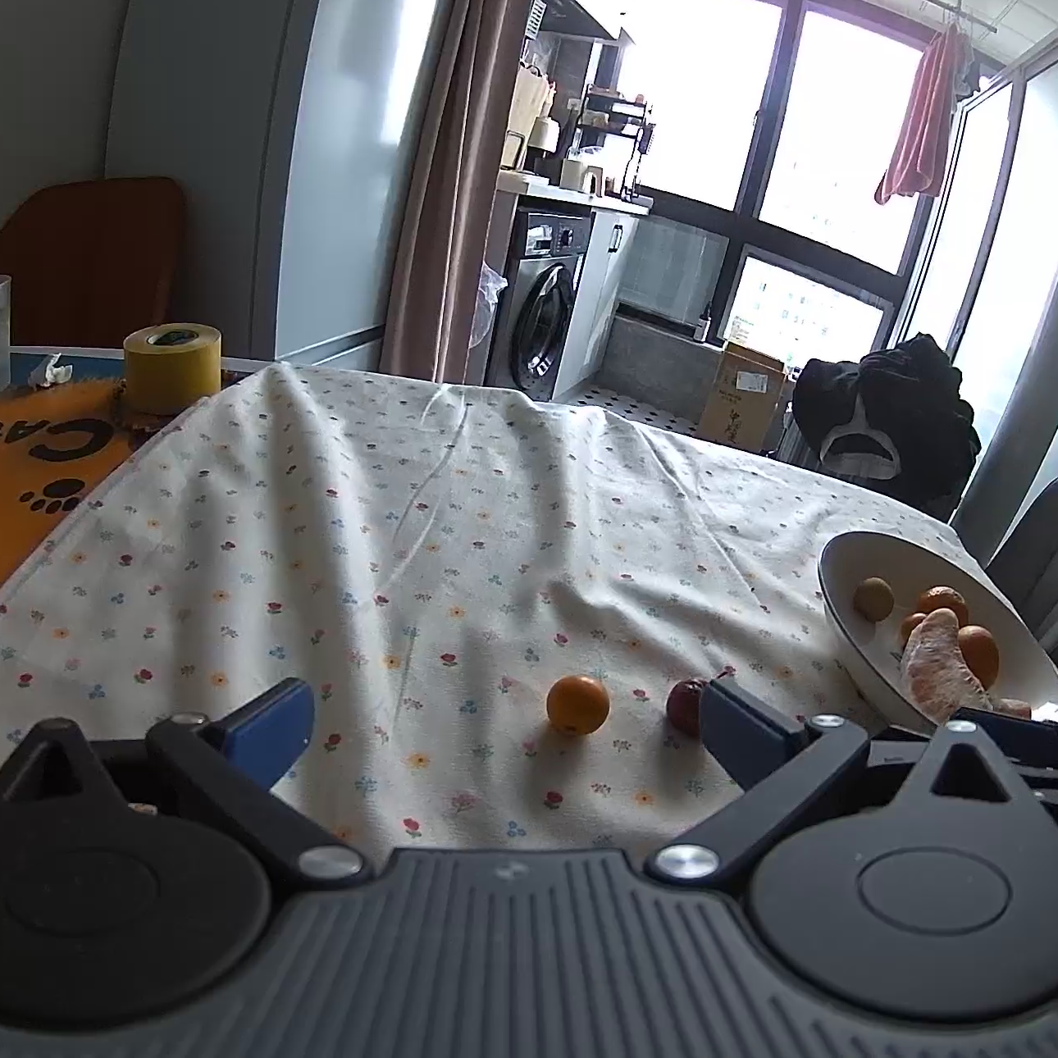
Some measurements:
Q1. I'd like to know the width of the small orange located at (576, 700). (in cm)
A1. About 2.4 centimetres.

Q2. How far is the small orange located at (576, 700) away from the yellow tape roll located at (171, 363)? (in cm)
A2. About 35.9 centimetres.

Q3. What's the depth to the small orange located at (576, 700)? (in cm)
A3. About 23.0 centimetres.

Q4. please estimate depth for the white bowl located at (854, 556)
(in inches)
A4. About 13.8 inches.

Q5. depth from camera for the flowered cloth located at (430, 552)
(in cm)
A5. About 31.8 centimetres.

